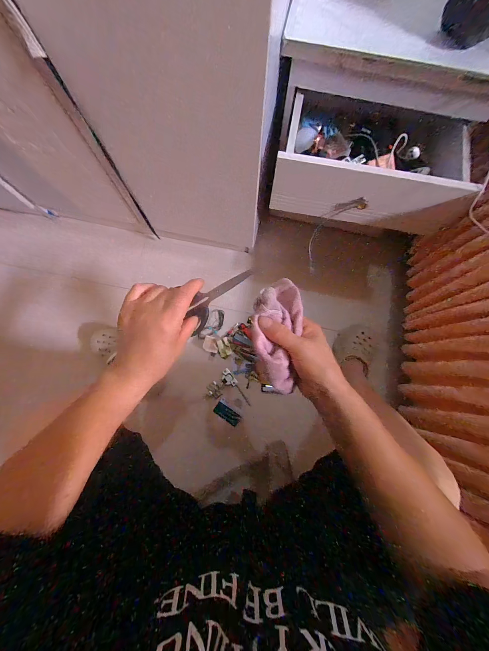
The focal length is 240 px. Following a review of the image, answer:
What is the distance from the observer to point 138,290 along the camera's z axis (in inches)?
11.30

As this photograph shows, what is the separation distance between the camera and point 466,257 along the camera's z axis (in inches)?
21.84

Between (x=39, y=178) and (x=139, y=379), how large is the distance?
93.2 centimetres

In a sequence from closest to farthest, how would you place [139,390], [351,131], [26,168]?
[139,390], [351,131], [26,168]

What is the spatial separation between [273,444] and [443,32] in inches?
37.69

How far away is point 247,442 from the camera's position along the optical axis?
719 mm

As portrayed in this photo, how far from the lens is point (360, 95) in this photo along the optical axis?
0.55m

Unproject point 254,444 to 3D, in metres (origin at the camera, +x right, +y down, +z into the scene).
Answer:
(0.029, 0.353, 0.712)

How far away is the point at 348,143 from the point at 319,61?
0.548 feet

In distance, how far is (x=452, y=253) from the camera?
58.7 centimetres

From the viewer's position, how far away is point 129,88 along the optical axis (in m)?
0.80

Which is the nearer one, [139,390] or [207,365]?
[139,390]

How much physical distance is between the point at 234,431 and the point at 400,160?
0.85 m

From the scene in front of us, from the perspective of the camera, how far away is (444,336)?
0.62 meters

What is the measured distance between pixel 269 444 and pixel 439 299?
0.61 metres

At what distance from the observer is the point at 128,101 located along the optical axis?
2.698 feet

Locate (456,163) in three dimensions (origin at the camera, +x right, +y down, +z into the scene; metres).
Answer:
(0.453, -0.347, 0.514)

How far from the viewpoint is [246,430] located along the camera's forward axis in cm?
73.1

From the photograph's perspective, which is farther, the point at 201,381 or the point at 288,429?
the point at 201,381

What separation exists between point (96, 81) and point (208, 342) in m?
0.95

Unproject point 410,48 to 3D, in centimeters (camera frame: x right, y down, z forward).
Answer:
(32.7, -54.5, 47.1)

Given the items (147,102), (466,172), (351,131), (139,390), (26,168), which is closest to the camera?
(139,390)

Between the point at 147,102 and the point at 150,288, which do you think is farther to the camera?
the point at 147,102
